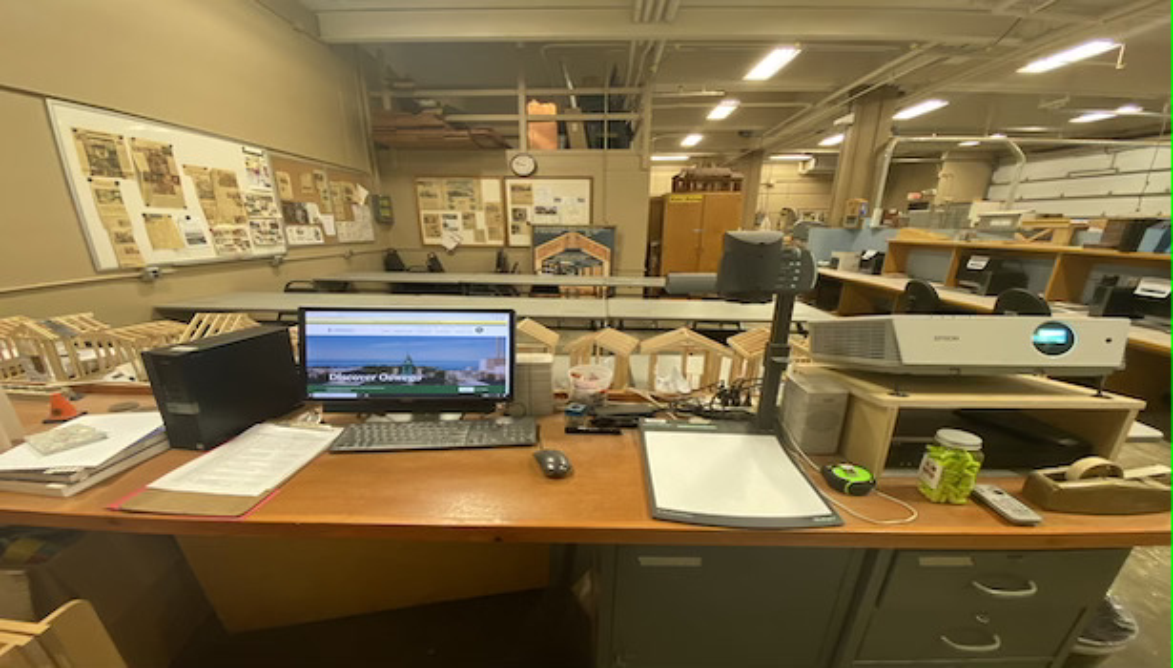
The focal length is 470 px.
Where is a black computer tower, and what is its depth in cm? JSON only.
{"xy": [224, 384], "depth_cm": 97.1}
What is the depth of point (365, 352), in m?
1.039
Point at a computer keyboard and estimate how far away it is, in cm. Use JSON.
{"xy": [435, 436], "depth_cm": 101.5}
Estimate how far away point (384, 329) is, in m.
1.035
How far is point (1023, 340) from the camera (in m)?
0.825
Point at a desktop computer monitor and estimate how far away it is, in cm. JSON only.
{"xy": [407, 359], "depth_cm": 105.1}
